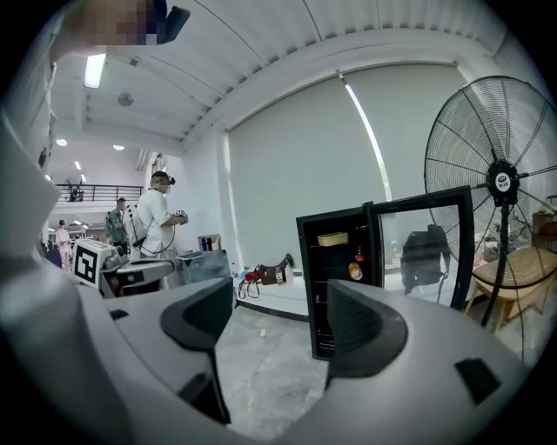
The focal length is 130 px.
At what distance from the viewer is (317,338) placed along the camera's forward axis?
2.195ft

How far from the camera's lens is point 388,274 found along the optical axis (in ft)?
1.470

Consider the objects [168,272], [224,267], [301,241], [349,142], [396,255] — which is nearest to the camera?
[168,272]

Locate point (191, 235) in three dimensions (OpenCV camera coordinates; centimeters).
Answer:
(-147.2, 27.6, 200.2)

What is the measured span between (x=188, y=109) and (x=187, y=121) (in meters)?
0.254

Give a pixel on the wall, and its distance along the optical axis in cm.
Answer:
(280, 301), 123.6 cm

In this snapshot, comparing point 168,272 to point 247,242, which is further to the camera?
point 247,242

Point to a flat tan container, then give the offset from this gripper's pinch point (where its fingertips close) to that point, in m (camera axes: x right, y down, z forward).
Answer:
[333,240], offset (0.293, 0.057, 0.535)

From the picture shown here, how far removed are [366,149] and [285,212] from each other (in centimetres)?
97.7

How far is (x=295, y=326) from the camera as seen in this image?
1.078 meters

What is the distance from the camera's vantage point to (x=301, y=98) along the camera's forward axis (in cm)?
116.5

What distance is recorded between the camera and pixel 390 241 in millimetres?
434

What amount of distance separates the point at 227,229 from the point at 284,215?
30.07 inches

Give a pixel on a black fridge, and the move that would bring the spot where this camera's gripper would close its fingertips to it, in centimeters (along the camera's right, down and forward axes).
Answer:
(318, 300), offset (25.1, 43.6, 58.9)

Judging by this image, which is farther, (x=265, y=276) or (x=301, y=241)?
(x=265, y=276)

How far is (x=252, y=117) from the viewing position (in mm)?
1492

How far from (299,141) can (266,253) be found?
4.244 feet

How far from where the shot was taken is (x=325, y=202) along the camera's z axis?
3.844 feet

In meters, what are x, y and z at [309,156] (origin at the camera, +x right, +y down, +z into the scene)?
(0.307, -0.621, 1.202)

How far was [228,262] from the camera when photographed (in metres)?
1.546
